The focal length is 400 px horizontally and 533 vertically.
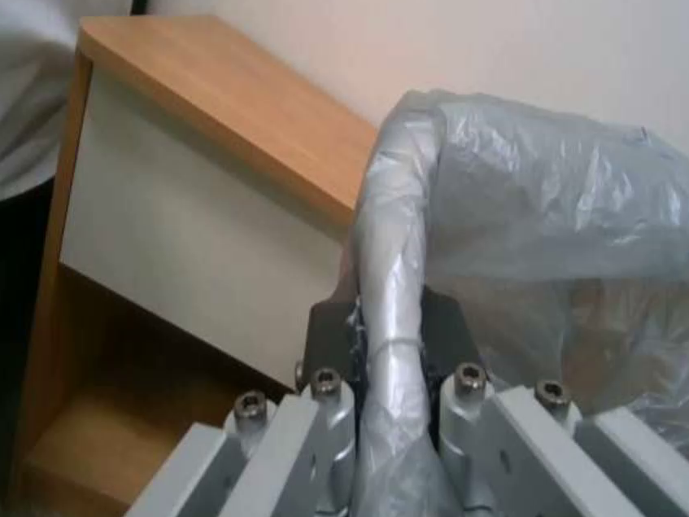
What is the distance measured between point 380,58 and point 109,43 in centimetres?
40.4

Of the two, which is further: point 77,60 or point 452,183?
point 77,60

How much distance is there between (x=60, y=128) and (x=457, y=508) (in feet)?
1.663

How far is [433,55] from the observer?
610mm

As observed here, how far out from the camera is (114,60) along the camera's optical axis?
0.300m

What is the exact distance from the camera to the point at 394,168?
0.136 metres

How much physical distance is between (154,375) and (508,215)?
57.7cm

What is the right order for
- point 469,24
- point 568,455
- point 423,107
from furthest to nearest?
point 469,24 > point 423,107 > point 568,455

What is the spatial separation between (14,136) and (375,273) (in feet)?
1.373

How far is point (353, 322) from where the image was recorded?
12.5cm

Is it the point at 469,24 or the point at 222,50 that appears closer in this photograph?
the point at 222,50

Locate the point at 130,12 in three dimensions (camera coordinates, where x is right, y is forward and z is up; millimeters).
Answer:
(-305, 564, 263)

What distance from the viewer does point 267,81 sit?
0.476 metres

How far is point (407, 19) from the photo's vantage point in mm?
594

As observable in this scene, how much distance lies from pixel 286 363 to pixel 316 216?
0.126m

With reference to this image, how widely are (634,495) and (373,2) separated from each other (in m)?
0.605

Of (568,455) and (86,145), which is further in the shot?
(86,145)

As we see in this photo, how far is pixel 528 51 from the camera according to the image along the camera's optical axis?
0.606 metres

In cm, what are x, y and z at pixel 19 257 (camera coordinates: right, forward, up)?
(-39.9, 48.3, 0.1)

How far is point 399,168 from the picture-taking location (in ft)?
0.445

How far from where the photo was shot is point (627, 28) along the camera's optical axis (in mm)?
593

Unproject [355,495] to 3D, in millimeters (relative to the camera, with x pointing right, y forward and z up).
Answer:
(3, 99, -45)

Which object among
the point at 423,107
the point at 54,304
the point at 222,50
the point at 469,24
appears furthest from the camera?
the point at 469,24
